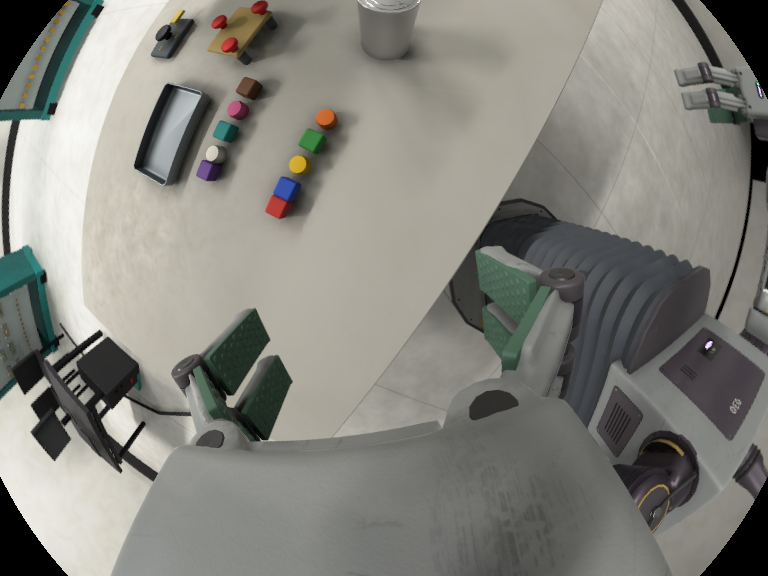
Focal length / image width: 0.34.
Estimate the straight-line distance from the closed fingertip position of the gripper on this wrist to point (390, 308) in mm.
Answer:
311

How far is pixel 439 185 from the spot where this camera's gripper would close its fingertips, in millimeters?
311

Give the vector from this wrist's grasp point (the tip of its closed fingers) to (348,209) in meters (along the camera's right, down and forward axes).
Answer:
(-0.048, -0.138, 0.249)

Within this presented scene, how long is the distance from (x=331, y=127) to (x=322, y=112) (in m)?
0.028

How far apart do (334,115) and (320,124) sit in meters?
0.024

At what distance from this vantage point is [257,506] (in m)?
0.024

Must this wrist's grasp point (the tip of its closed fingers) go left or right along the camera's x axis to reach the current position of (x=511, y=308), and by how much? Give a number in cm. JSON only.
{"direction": "right", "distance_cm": 5.4}

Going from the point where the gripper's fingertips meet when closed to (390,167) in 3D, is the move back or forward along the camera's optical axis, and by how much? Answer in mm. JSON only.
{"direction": "forward", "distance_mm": 229}

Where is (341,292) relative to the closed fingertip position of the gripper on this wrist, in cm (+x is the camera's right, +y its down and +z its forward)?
(-6.5, -1.1, 29.7)

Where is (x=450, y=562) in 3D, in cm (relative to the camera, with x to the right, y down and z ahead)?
(0.7, 2.8, 1.5)

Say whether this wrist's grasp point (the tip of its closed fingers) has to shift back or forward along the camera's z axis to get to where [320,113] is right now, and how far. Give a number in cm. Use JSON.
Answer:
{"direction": "forward", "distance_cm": 17.1}

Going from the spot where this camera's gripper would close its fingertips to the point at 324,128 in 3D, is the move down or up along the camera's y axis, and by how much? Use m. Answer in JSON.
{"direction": "up", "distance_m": 0.252}

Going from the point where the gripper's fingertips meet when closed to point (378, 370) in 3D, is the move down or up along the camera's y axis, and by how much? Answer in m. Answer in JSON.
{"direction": "down", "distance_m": 0.142}

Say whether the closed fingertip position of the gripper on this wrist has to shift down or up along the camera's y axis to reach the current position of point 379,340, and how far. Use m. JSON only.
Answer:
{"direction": "down", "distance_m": 0.076}

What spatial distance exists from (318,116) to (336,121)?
29 millimetres

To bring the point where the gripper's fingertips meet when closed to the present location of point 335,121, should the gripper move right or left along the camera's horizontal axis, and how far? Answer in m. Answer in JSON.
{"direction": "left", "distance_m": 0.064}

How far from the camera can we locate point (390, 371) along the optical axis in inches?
55.39

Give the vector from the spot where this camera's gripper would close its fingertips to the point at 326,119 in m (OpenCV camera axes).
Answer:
(-0.075, -0.255, 0.175)

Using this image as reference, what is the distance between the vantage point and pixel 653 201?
1052mm

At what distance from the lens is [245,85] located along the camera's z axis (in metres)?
0.268
